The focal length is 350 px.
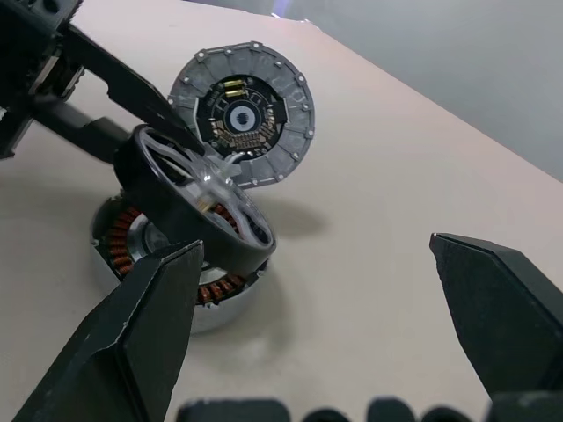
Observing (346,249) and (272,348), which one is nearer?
(272,348)

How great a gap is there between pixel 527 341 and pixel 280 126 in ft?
0.58

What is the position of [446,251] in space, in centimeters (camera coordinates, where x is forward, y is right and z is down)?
(9.2, 4.5, 1.1)

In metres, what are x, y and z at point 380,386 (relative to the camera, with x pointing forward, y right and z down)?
(0.172, 0.051, 0.088)

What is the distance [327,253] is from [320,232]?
20 millimetres

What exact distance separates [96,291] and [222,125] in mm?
117

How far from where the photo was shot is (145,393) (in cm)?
6.2

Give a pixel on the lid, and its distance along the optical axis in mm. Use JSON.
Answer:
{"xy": [242, 110], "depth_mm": 213}

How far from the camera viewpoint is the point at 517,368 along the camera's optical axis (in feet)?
0.22

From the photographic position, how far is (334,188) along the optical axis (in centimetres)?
29.5

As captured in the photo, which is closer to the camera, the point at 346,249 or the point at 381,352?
the point at 381,352

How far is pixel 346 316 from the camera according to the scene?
197 millimetres

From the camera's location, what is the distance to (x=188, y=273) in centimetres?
8.8

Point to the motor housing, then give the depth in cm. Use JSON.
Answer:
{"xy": [132, 241], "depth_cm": 16.9}

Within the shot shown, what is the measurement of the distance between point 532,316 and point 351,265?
169 millimetres

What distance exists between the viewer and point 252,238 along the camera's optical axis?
0.512ft

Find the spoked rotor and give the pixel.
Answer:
[198,201]

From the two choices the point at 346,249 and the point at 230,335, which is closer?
the point at 230,335

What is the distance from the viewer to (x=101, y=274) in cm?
16.8

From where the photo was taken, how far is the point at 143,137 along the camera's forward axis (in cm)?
14.0
